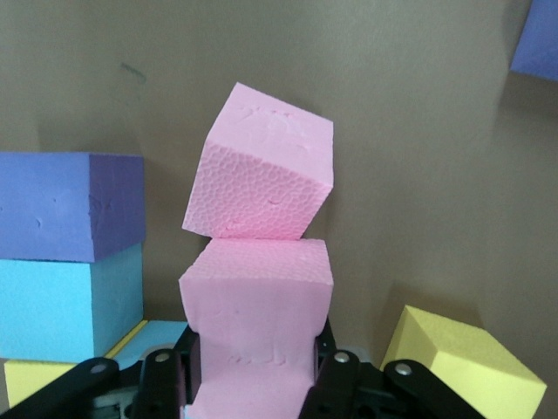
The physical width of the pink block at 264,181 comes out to 5.7 cm.
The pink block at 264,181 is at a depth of 14.9 cm.
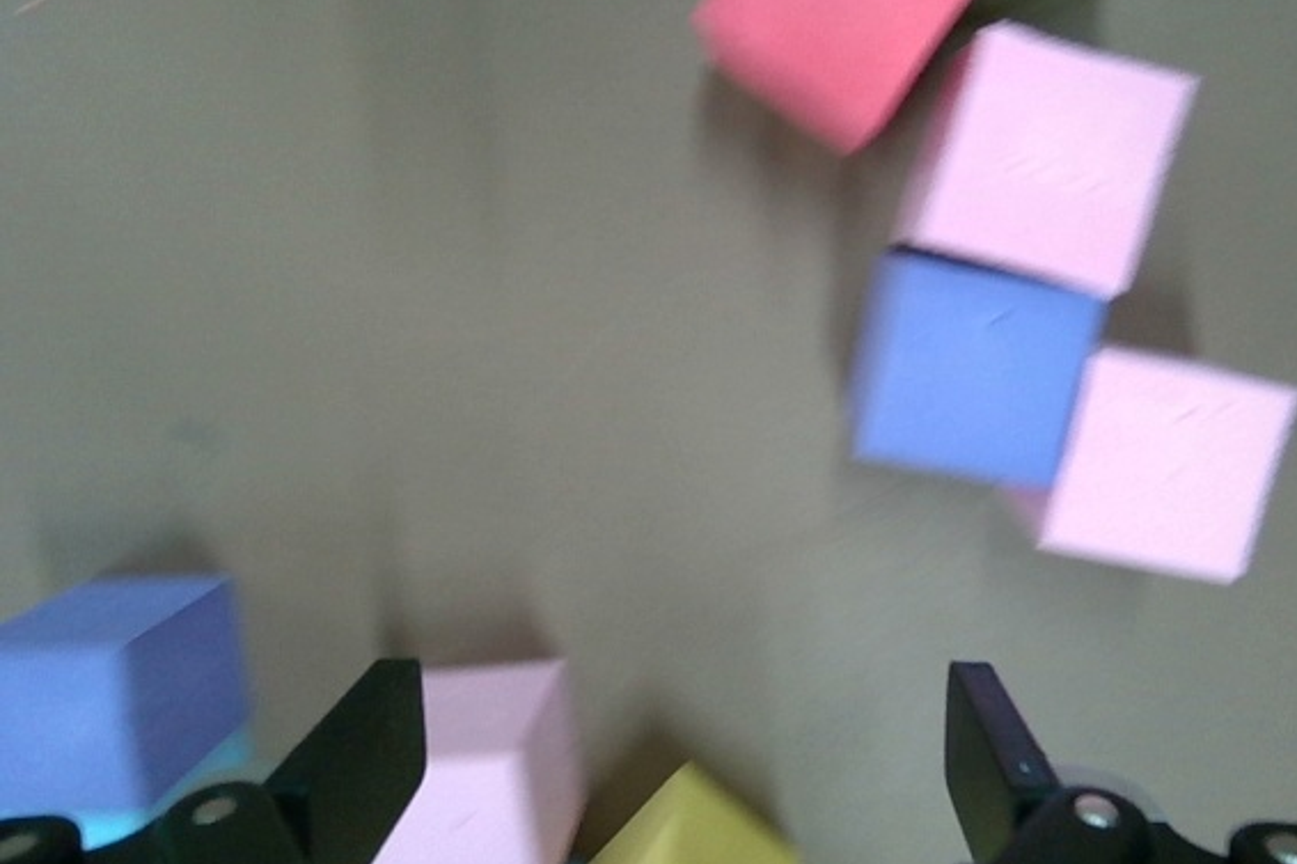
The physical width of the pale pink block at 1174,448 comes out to 6.2 cm.
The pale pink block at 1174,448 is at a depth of 25.9 cm.
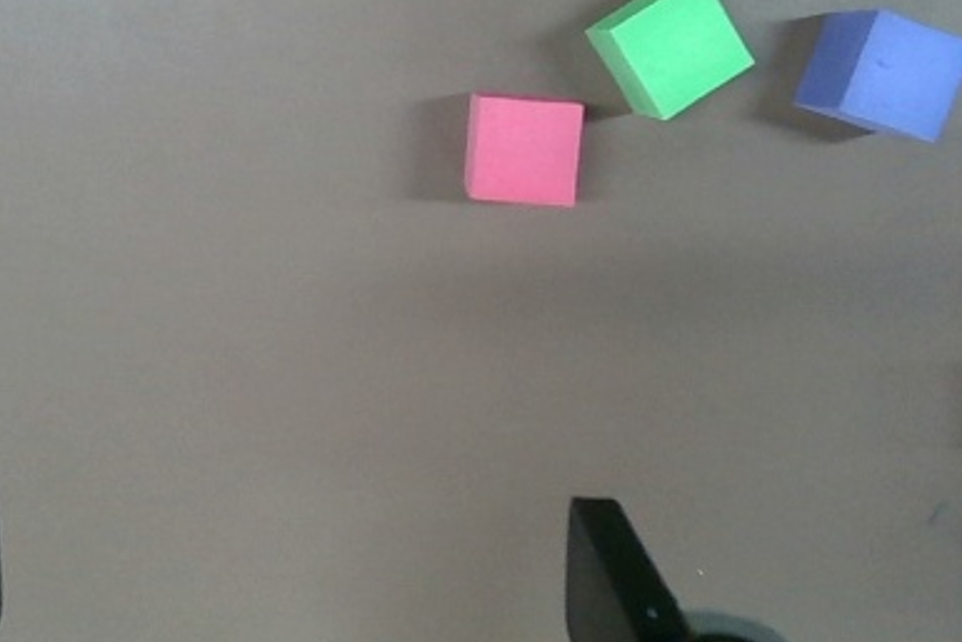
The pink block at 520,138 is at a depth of 55.7 cm.
